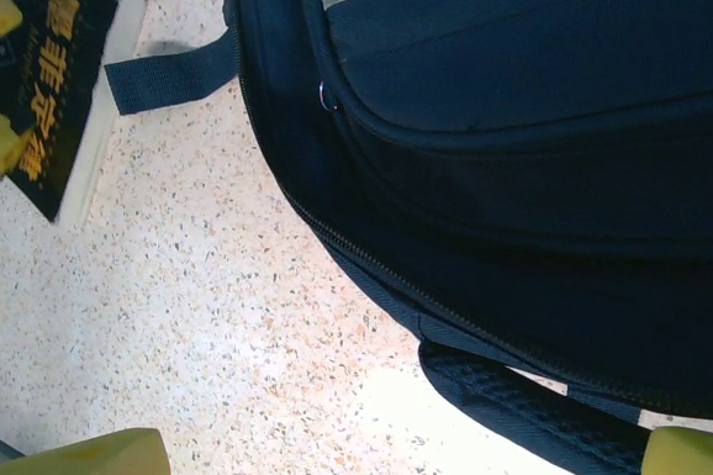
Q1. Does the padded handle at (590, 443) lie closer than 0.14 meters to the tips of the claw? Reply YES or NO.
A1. YES

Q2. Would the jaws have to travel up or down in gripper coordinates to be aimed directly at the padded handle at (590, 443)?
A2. down

